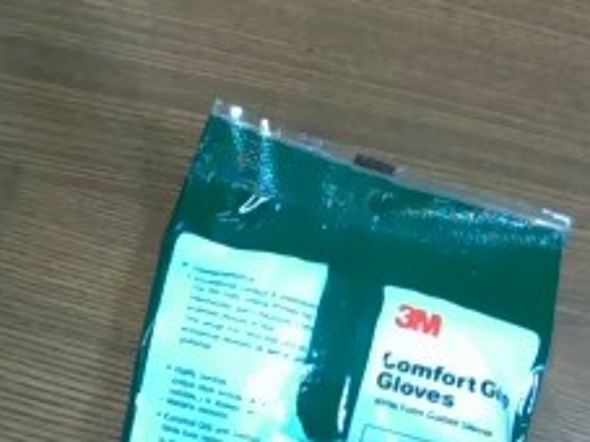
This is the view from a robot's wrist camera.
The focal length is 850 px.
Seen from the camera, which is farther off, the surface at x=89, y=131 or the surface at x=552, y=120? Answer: surface at x=552, y=120
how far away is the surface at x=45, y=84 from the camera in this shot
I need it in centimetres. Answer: 28.6
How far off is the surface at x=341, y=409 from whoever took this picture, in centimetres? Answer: 28.2
